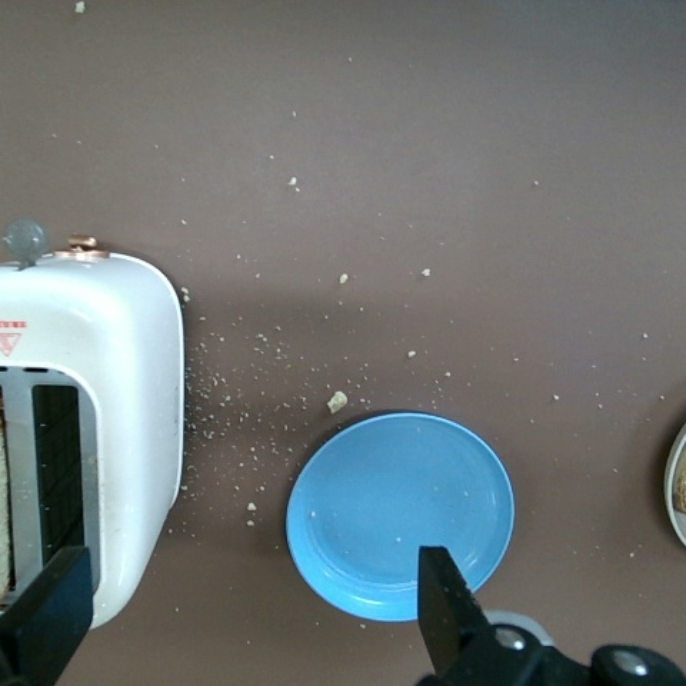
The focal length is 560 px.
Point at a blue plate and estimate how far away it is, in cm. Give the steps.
Position in the image: (399, 482)
Edge pixels: (296, 562), (502, 466)
Span in the image = √((502 − 296)² + (562 − 466)²) = 227 px
True span ≈ 19.7 cm
Distance from the camera = focal length × true span / span in the image = 560 × 19.7 / 227 = 48.6 cm
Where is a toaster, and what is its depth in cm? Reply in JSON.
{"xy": [69, 335], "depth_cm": 29.4}
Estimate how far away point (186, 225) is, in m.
0.441
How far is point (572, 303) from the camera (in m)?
0.467
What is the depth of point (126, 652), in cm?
52.3
